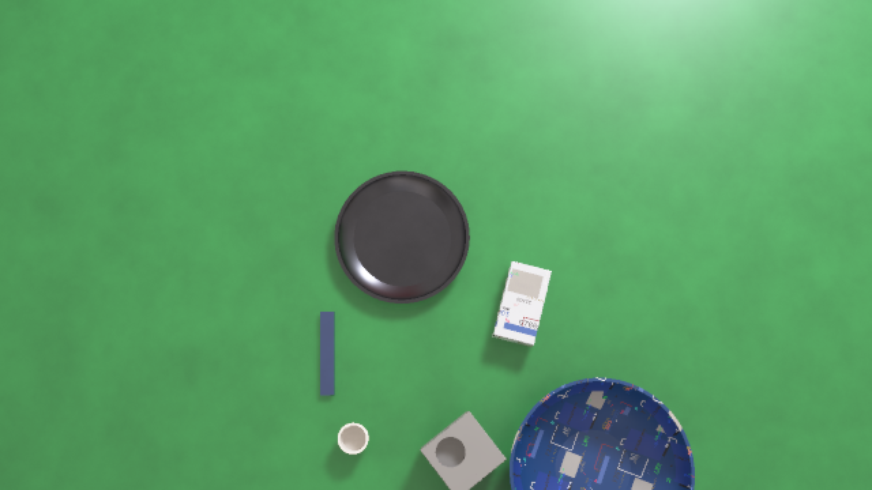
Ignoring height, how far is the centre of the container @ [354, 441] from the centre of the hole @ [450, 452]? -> 103 millimetres
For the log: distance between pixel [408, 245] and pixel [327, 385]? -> 179 millimetres
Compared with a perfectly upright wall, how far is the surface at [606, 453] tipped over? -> 90 degrees
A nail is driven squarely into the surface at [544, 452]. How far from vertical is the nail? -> 33 degrees
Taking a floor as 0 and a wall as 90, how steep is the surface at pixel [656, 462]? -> 37 degrees
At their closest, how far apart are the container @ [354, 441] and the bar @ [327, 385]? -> 36 millimetres
